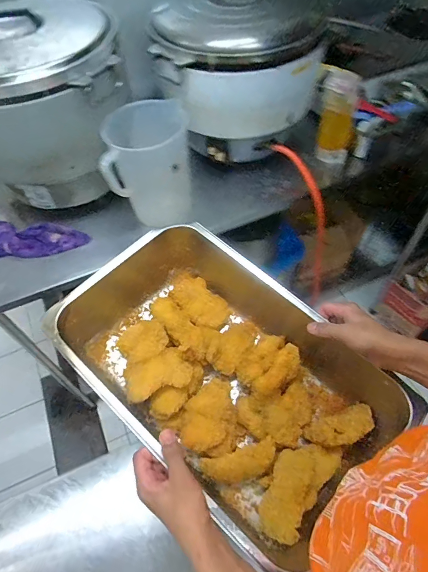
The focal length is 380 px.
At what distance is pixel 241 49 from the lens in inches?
33.69

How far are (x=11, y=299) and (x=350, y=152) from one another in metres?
1.036

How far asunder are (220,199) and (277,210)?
17.7cm

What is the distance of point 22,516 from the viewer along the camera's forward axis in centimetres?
135.6

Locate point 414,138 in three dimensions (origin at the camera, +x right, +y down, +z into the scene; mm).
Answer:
(608, -445, 1143)

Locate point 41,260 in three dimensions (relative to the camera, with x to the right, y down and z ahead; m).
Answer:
(-0.440, -0.066, 0.964)

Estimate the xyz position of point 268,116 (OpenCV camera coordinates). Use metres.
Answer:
(0.147, -0.453, 1.011)

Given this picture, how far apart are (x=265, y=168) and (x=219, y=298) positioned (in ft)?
1.775

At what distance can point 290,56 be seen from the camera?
89.2 cm

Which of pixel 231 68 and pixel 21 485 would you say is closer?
pixel 231 68

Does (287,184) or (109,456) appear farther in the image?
(287,184)

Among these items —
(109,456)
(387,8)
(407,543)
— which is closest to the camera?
(407,543)

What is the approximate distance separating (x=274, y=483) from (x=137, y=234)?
0.733 metres

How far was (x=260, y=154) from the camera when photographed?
110.2 centimetres

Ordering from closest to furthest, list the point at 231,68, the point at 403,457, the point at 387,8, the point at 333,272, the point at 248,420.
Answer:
the point at 403,457
the point at 248,420
the point at 231,68
the point at 387,8
the point at 333,272

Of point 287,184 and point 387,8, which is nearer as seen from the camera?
point 287,184

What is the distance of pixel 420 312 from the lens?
55.42 inches

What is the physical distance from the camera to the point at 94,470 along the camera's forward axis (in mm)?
766

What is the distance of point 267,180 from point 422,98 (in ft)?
1.908

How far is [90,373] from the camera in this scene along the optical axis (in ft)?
1.822

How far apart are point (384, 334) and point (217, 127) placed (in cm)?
74.8

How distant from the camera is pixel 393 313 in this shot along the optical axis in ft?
4.873

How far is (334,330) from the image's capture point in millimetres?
556
